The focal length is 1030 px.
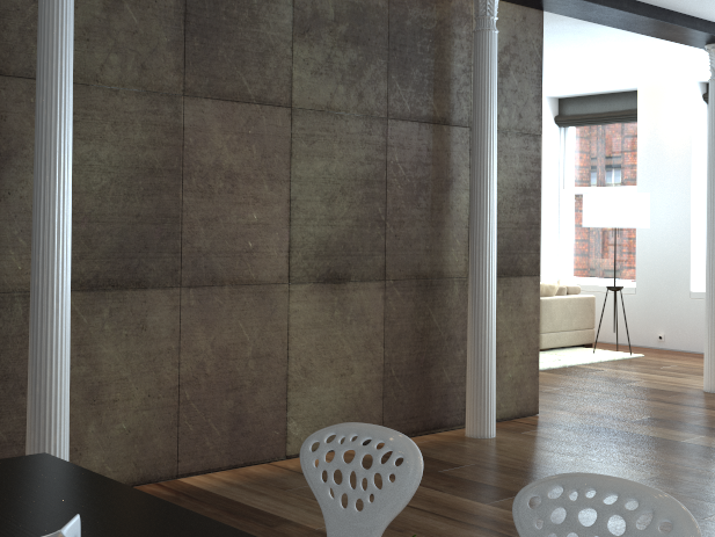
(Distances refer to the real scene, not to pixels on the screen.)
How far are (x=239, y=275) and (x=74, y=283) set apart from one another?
0.97m

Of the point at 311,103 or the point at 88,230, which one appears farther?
the point at 311,103

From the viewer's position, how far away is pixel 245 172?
18.5 feet

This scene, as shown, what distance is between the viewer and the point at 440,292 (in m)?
6.71

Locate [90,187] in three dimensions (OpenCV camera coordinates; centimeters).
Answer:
(-131, -40, 502)

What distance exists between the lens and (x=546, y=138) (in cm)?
1284

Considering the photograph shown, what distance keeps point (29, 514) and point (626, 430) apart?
5.40 metres

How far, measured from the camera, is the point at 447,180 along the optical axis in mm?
6719

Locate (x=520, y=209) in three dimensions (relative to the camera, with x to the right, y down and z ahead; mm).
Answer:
(1151, -418, 7229)

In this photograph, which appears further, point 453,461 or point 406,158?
point 406,158

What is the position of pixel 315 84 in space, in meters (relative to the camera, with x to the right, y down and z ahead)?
(-0.24, -1.07, 5.94)

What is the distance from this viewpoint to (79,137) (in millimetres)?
4971

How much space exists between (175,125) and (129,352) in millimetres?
1185

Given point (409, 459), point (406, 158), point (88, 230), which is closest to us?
point (409, 459)

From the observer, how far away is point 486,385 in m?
6.58

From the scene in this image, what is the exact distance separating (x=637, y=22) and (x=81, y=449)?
509cm

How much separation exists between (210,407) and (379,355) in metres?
1.25

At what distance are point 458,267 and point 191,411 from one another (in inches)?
85.8

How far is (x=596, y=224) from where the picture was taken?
10.8m

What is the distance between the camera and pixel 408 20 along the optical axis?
6421mm

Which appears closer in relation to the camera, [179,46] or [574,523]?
[574,523]

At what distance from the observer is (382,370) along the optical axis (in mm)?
6393

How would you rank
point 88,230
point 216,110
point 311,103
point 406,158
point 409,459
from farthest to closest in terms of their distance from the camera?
point 406,158
point 311,103
point 216,110
point 88,230
point 409,459
